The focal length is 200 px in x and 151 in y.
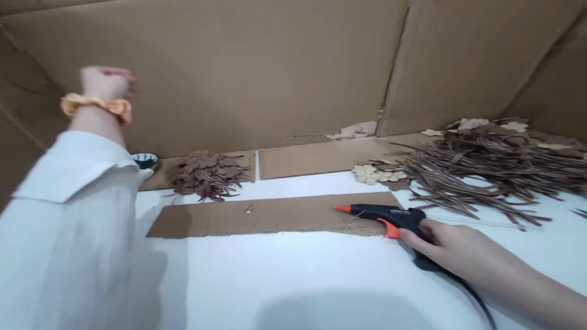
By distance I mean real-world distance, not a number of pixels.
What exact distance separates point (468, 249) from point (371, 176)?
20.8 centimetres

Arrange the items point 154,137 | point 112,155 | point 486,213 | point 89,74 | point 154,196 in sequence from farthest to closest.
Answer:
point 154,137 > point 154,196 > point 486,213 > point 89,74 > point 112,155

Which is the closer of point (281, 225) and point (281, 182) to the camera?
point (281, 225)

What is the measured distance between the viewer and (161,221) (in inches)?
13.28

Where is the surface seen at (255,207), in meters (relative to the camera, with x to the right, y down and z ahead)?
(-0.071, 0.105, 0.368)

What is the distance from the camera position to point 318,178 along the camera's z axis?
441mm

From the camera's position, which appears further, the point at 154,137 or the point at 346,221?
the point at 154,137

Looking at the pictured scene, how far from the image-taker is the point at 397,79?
1.668 ft

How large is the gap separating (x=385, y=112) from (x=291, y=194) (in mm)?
397

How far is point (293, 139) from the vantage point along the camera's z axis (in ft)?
1.935

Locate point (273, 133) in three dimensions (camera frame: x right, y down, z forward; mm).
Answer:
(-60, -123, 582)

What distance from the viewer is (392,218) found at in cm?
32.1

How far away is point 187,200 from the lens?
15.26 inches

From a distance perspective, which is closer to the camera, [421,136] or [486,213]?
[486,213]

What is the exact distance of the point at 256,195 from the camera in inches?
15.67

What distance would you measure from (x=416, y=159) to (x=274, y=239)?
1.252 feet

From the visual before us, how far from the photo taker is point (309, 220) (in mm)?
340

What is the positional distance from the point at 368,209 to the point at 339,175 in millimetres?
132

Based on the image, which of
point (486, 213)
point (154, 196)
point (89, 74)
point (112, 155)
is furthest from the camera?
point (154, 196)

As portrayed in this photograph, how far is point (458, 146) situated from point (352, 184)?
26.6 cm

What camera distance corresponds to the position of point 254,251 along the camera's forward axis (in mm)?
291

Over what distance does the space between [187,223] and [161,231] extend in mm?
44

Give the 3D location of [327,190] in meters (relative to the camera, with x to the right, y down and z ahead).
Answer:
(0.065, 0.066, 0.412)
